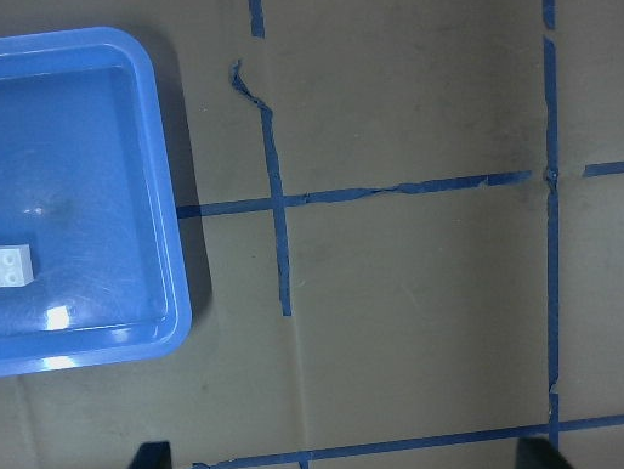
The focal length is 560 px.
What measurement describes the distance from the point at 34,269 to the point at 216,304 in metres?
0.159

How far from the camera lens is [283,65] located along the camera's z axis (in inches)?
18.14

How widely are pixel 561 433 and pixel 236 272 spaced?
1.130 feet

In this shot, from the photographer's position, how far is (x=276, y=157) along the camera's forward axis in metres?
0.473

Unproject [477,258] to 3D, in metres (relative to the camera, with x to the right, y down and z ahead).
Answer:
(0.146, 0.021, 0.498)

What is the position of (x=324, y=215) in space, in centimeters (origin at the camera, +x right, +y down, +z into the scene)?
(1.1, -1.6, 48.4)

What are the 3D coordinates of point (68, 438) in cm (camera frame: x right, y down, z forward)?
(-22.3, 18.6, 50.7)

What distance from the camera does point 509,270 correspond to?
502 millimetres

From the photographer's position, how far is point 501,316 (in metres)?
0.509

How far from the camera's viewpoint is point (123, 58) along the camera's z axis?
43.3 cm

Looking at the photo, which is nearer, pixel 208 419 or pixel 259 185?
pixel 259 185

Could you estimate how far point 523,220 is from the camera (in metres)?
0.495

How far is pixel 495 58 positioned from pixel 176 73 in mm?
263

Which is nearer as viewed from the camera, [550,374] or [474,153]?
[474,153]

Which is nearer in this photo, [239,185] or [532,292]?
[239,185]

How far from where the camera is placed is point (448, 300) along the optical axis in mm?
504

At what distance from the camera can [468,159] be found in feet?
1.584

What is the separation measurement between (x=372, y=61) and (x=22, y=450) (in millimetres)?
466

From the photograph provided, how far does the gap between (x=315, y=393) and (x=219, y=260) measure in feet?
0.493

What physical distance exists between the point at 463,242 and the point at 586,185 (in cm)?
11.8

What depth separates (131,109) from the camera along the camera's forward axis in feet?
1.509
